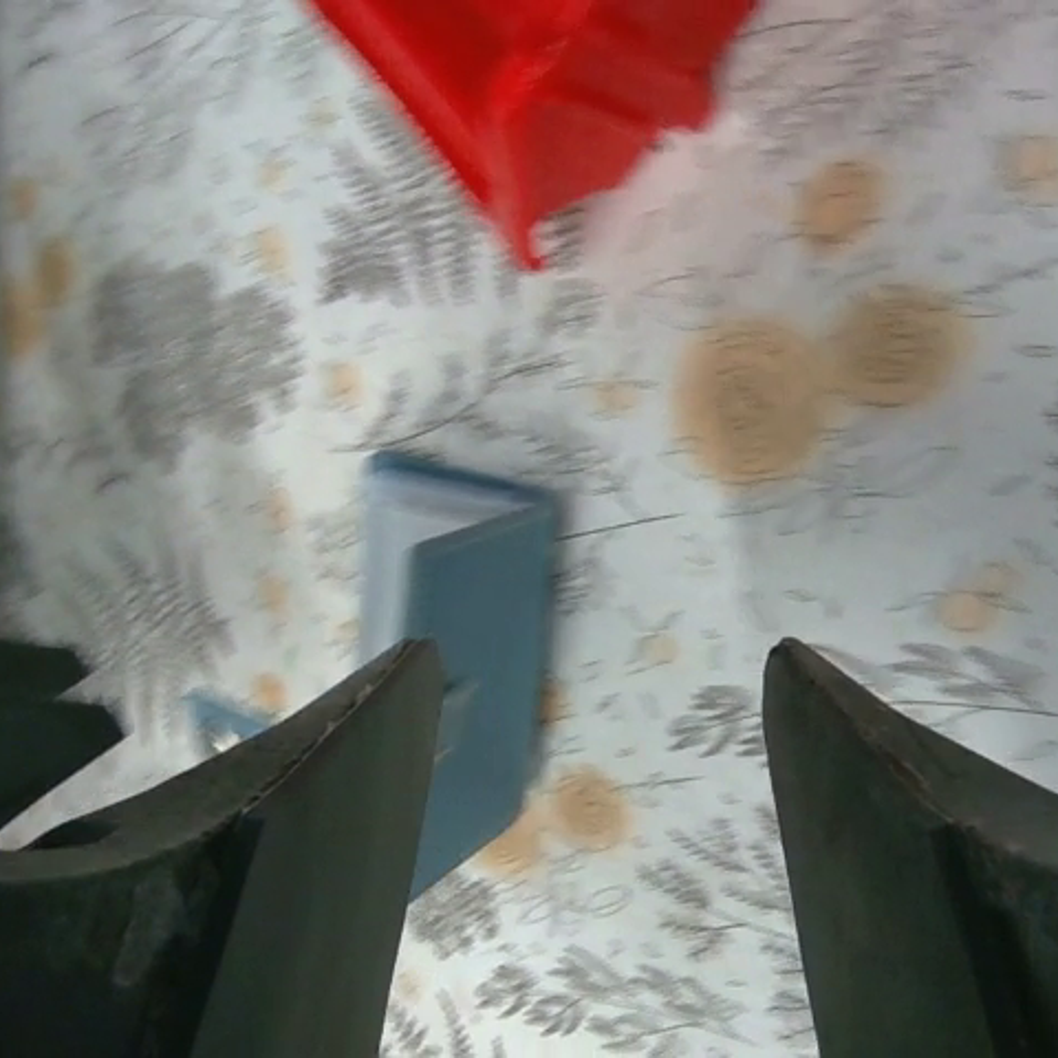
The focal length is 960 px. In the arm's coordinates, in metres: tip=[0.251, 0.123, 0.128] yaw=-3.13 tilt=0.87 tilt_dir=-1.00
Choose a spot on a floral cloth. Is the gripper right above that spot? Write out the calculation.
Floral cloth: pixel (1003, 375)
Where the gripper would land: (851, 542)
Offset right in the picture ≈ 0.035 m
Offset up in the picture ≈ 0.043 m
Picture right, in the arm's axes = (cos(yaw), sin(yaw)) = (cos(-3.13), sin(-3.13)) = (-1.000, -0.012)
Picture up, in the arm's axes = (-sin(yaw), cos(yaw)) = (0.012, -1.000)
Move = offset right × picture right + offset up × picture up = 0.035 × (-1.000, -0.012) + 0.043 × (0.012, -1.000) = (-0.034, -0.043) m
Goal = tip + move = (0.251, 0.123) + (-0.034, -0.043) = (0.217, 0.080) m
Length of the move = √((-0.034)² + (-0.043)²) = 0.055 m
Lined up (within 0.02 m)? 0.055 ≥ 0.02, so no
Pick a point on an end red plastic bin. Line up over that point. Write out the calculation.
End red plastic bin: pixel (543, 87)
Where the gripper would land: (851, 542)
Offset right in the picture ≈ -0.049 m
Offset up in the picture ≈ 0.105 m
Picture right, in the arm's axes = (cos(yaw), sin(yaw)) = (cos(-3.13), sin(-3.13)) = (-1.000, -0.012)
Picture up, in the arm's axes = (-sin(yaw), cos(yaw)) = (0.012, -1.000)
Move = offset right × picture right + offset up × picture up = -0.049 × (-1.000, -0.012) + 0.105 × (0.012, -1.000) = (0.050, -0.104) m
Goal = tip + move = (0.251, 0.123) + (0.050, -0.104) = (0.301, 0.019) m
Length of the move = √(0.050² + (-0.104)²) = 0.115 m
Lined up already (within 0.02 m)? 0.115 ≥ 0.02, so no
